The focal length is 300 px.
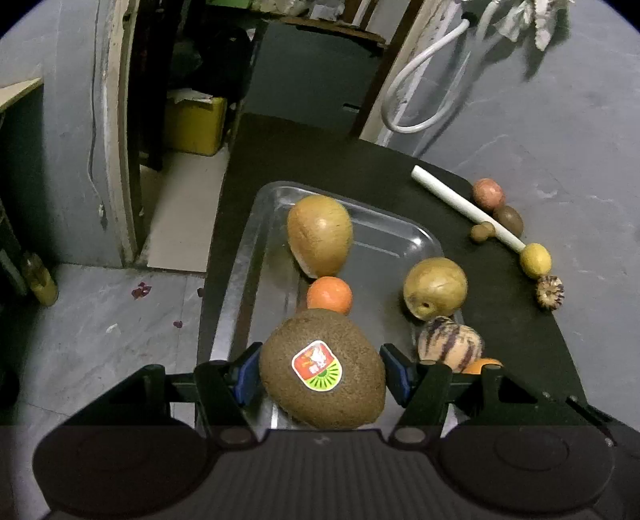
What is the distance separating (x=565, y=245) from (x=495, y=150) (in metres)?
0.265

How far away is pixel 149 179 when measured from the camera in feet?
4.225

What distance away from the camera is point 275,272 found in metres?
0.240

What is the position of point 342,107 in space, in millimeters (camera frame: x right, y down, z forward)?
(72, -659, 1015)

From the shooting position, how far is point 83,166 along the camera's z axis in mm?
617

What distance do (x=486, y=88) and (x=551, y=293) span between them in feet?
1.623

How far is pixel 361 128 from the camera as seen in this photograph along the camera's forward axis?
803 millimetres

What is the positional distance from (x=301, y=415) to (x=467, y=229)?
39.7 cm

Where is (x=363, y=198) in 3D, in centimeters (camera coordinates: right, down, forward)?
(5.0, -9.8, 36.0)

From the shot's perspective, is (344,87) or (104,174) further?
(344,87)

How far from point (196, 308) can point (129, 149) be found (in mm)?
601

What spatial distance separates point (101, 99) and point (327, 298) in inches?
31.46

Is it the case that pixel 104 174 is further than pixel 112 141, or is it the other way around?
pixel 104 174

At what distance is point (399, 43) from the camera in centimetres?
58.9

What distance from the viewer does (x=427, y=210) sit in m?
0.401

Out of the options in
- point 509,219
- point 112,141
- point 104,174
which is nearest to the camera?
point 509,219

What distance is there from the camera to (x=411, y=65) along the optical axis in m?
0.479

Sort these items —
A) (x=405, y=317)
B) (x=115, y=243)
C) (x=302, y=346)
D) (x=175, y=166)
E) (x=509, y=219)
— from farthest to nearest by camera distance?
(x=175, y=166)
(x=115, y=243)
(x=509, y=219)
(x=405, y=317)
(x=302, y=346)

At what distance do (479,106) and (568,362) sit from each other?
0.572 meters

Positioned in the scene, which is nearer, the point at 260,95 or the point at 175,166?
the point at 260,95

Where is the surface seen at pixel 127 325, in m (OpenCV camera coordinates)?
(-0.682, 0.166, 0.857)

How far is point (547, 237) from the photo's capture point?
39.7 cm

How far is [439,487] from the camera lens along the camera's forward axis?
0.041m
